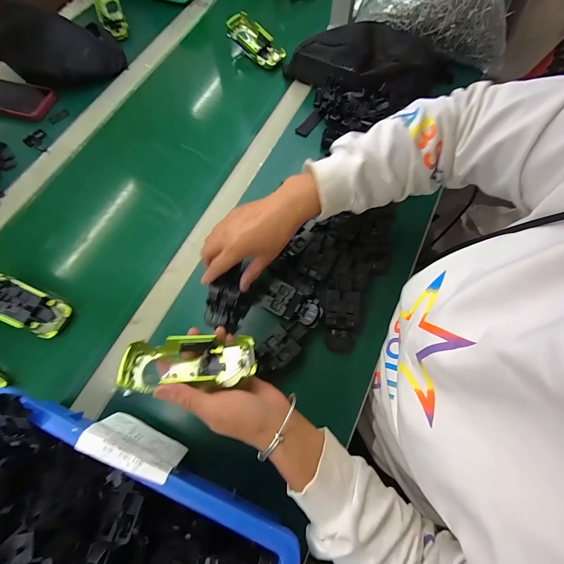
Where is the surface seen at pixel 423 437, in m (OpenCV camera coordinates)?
(0.115, 0.127, 0.226)

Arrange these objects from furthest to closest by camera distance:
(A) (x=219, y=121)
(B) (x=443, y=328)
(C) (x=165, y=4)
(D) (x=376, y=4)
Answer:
(A) (x=219, y=121) → (C) (x=165, y=4) → (D) (x=376, y=4) → (B) (x=443, y=328)

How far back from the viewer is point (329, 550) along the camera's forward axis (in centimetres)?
24.5

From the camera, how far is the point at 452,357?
0.207m

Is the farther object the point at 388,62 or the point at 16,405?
the point at 388,62

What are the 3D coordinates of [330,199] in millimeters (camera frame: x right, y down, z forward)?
(55, -95, 310)

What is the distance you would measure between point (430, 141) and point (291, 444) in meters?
0.336

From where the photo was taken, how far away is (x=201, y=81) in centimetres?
80.3

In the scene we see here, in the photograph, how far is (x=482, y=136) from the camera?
0.839 ft

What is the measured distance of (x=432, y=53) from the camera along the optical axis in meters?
0.519

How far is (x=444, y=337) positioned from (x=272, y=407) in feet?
0.561

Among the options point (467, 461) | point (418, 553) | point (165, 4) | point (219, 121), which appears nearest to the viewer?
point (467, 461)

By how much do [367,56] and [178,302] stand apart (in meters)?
0.536

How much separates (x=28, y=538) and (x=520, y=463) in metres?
0.382

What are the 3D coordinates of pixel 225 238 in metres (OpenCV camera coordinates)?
(-0.067, -0.052, 0.317)

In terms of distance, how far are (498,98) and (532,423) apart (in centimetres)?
27.2

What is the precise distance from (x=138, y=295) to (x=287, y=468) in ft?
1.095

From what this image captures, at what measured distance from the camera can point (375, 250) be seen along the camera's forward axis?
1.324ft

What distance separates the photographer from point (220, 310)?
1.192 ft

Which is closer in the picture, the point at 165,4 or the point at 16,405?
the point at 16,405

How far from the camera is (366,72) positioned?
477mm

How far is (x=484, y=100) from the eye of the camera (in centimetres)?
26.2
